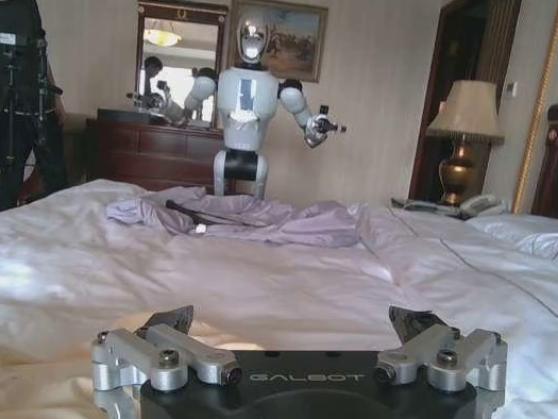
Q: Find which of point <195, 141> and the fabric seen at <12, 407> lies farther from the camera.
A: It would be point <195, 141>.
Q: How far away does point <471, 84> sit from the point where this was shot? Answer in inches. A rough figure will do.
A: Estimated at 94 inches.
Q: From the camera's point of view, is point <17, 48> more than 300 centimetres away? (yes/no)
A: No
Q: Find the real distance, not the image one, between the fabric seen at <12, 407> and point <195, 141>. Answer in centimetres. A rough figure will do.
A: 300 centimetres or so.
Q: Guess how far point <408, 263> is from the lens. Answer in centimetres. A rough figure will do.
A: Depth: 97 centimetres.
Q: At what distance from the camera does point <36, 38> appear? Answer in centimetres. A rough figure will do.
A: The camera is 204 centimetres from point <36, 38>.
